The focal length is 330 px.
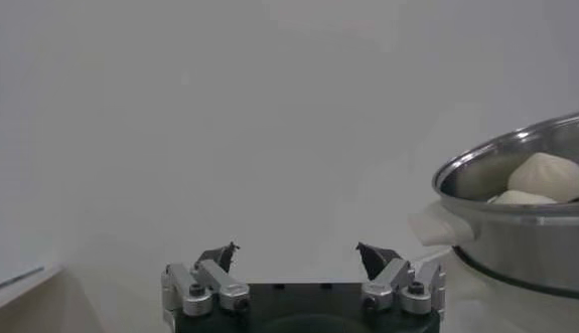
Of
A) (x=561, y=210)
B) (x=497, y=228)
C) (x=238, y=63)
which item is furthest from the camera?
(x=238, y=63)

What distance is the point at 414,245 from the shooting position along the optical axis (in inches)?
26.40

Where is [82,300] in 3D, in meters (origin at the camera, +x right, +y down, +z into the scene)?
(-0.432, 0.278, 0.661)

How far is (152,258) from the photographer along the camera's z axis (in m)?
0.653

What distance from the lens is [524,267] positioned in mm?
271

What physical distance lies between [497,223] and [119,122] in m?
0.610

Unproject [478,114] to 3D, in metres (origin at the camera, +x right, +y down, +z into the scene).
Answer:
(0.354, -0.098, 0.635)

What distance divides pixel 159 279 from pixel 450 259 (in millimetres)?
548

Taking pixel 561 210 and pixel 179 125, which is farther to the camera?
pixel 179 125

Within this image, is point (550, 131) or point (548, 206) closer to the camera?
point (548, 206)

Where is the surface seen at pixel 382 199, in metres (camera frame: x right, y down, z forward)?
(0.180, 0.065, 0.654)

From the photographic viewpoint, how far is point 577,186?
1.217ft

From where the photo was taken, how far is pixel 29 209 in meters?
0.629

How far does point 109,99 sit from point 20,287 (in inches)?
15.35

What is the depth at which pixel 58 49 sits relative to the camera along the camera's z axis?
592 mm

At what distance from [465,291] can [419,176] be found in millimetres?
353

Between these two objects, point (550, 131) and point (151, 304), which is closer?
point (550, 131)

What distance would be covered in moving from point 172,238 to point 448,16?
663mm

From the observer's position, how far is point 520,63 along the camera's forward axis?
0.625 m

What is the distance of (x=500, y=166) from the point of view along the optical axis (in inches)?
17.47

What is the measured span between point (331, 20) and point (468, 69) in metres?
0.267

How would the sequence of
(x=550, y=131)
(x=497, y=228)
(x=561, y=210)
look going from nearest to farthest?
(x=561, y=210), (x=497, y=228), (x=550, y=131)

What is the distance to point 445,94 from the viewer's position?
0.627 metres
